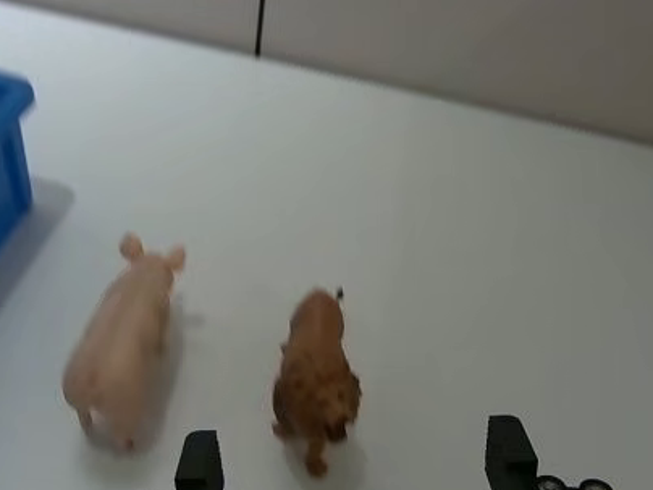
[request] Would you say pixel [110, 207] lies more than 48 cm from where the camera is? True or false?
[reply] false
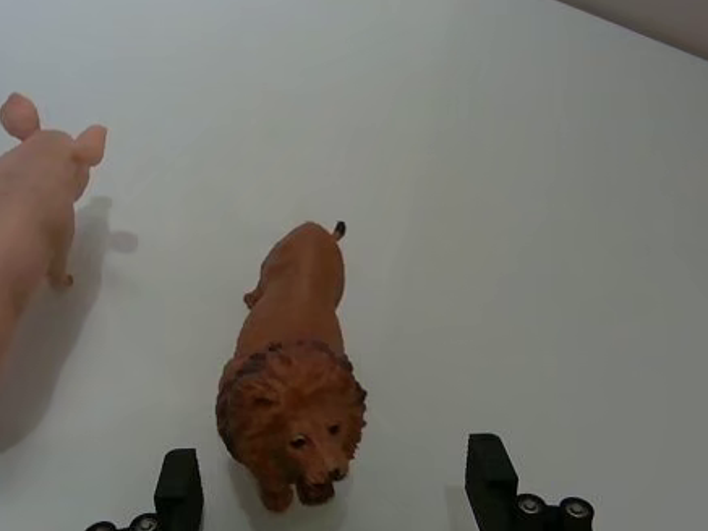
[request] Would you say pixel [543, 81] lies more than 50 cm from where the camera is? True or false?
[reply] false
